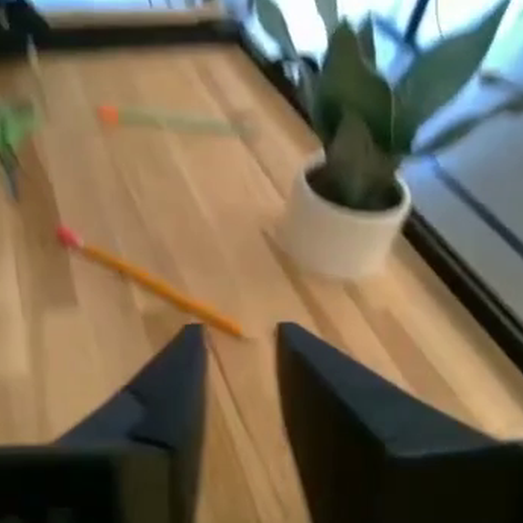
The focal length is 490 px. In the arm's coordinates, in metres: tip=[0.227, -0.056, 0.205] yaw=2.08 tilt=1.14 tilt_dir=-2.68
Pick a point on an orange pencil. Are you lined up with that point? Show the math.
Orange pencil: at (185, 303)
Going straight down, the gripper lands: below the image
Gap right in the image ≈ -0.003 m
Gap up in the image ≈ 0.193 m
Image right, in the arm's axes = (cos(yaw), sin(yaw)) = (cos(2.08), sin(2.08)) = (-0.487, 0.873)
Image up, in the arm's axes = (-sin(yaw), cos(yaw)) = (-0.873, -0.487)
Move = gap right · image right + gap up · image up = -0.003 · (-0.487, 0.873) + 0.193 · (-0.873, -0.487) = (-0.167, -0.097) m
Target = tip + move = (0.227, -0.056) + (-0.167, -0.097) = (0.060, -0.153) m
Distance to move = √((-0.167)² + (-0.097)²) = 0.193 m
Lined up (within 0.02 m)? 0.193 ≥ 0.02, so no
